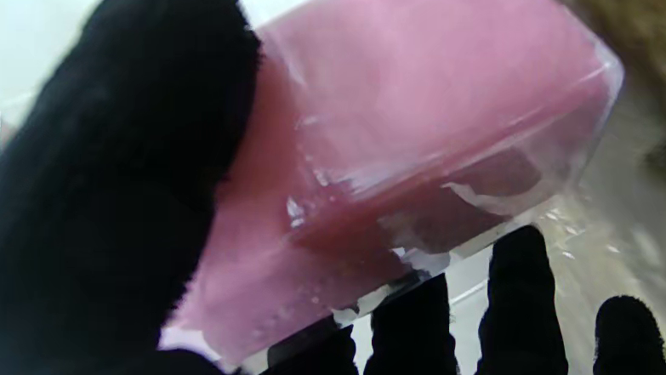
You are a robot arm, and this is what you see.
Give me the range from the camera to the spot at pixel x=384, y=78. Measure in centimetres. Reply in plain English.
Estimated at 7.4cm.
The spot at pixel x=306, y=223 or the spot at pixel x=82, y=2, which one's closer? Reply in plain English.
The spot at pixel x=306, y=223 is closest.
What's the depth to the spot at pixel x=526, y=99 in centimetres? Reply in plain English.
6.5cm or so.
Tell me if the spot at pixel x=516, y=64 is beyond 10cm from the camera.
Nope
